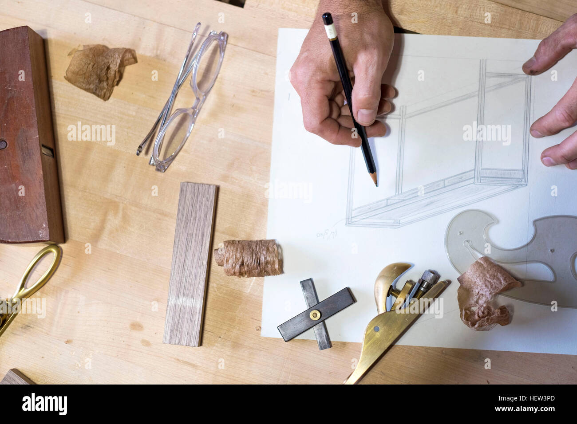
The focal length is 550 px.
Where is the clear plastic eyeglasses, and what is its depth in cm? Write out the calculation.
Location: (186, 115)
Endpoints: (156, 168), (219, 32)
Apparent span = sqrt((219 - 156)^2 + (168 - 32)^2) = 150 px
Physical span ≈ 14.6 cm
Depth = focal length * physical span / apparent span = 550 * 14.6 / 150 = 53.5 cm
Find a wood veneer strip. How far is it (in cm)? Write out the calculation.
Location: (190, 264)
Endpoints: (181, 343), (198, 184)
Apparent span = sqrt((198 - 181)^2 + (343 - 184)^2) = 160 px
Physical span ≈ 15.2 cm
Depth = focal length * physical span / apparent span = 550 * 15.2 / 160 = 52.2 cm
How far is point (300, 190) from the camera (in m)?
0.518
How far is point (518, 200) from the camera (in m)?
0.509
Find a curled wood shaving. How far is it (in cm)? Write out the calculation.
Location: (484, 295)
Endpoints: (479, 330), (488, 258)
Apparent span = sqrt((488 - 479)^2 + (330 - 258)^2) = 73 px
Physical span ≈ 6.6 cm
Depth = focal length * physical span / apparent span = 550 * 6.6 / 73 = 49.7 cm
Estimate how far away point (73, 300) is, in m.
0.525
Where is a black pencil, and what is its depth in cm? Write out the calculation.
Location: (348, 93)
Endpoints: (326, 13), (376, 185)
Apparent span = sqrt((376 - 326)^2 + (185 - 13)^2) = 179 px
Physical span ≈ 15.1 cm
Depth = focal length * physical span / apparent span = 550 * 15.1 / 179 = 46.4 cm
